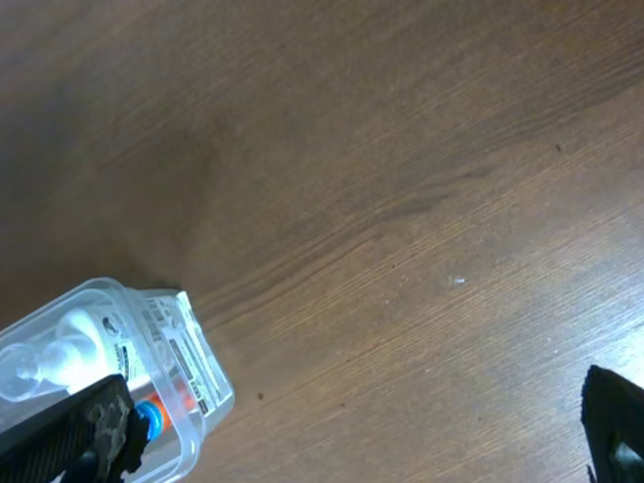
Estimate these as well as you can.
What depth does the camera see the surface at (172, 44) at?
15.0 in.
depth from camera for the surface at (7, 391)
9.3 in.
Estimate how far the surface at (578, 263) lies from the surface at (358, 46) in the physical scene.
9.4 in.
